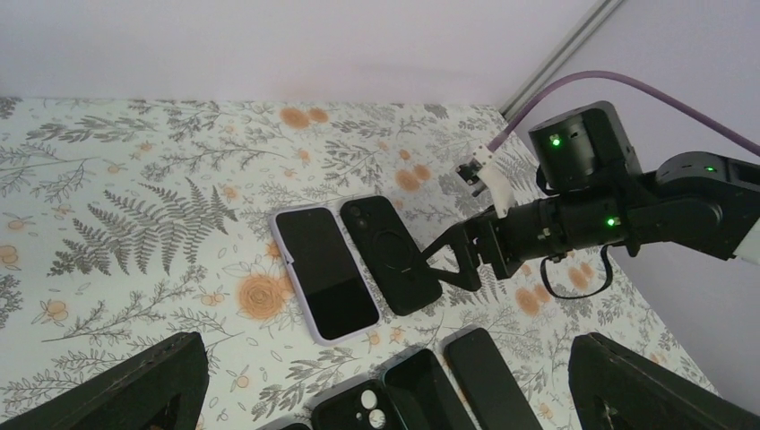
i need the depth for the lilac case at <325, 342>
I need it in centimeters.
~36.2cm.
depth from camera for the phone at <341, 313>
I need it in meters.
~0.383m.
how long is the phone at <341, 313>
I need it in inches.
~5.9in.
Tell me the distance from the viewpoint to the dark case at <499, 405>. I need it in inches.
~16.3in.
